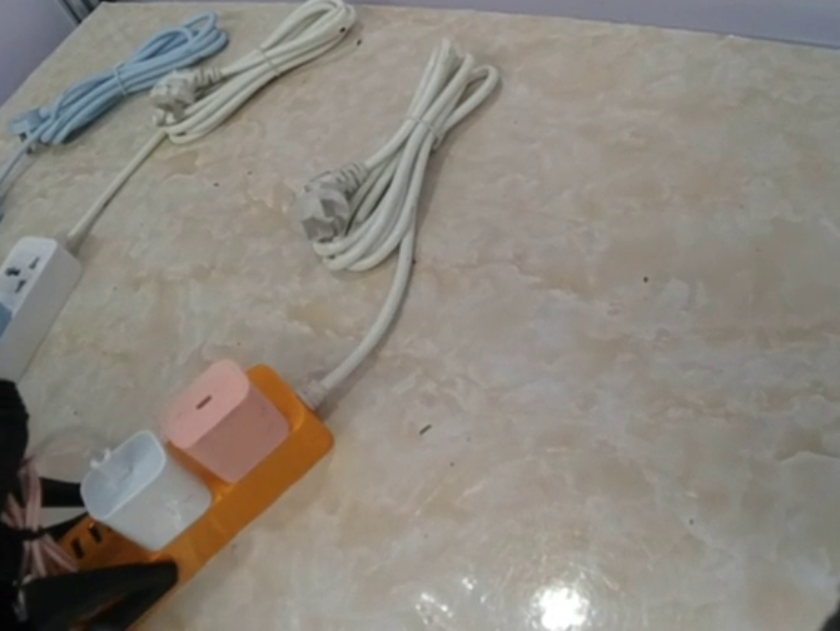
<question>If the image is covered over from the top downward, is the white power strip hidden before the pink charger?
(A) no
(B) yes</question>
<answer>B</answer>
<question>If the pink charger drifted to the left in the image and the white power strip didn't move, would the two get closer horizontally?
(A) yes
(B) no</question>
<answer>A</answer>
<question>Suppose another picture is butted against this photo's left edge. Is the pink charger nearer that shared border than the opposite edge?
(A) no
(B) yes</question>
<answer>B</answer>
<question>If the camera rolled a full turn around its lens axis, which side of the image would the white power strip be on, right or left?
(A) right
(B) left</question>
<answer>B</answer>
<question>Trimming the picture strip by strip from its bottom, does the pink charger survive longer than the white power strip?
(A) no
(B) yes</question>
<answer>A</answer>
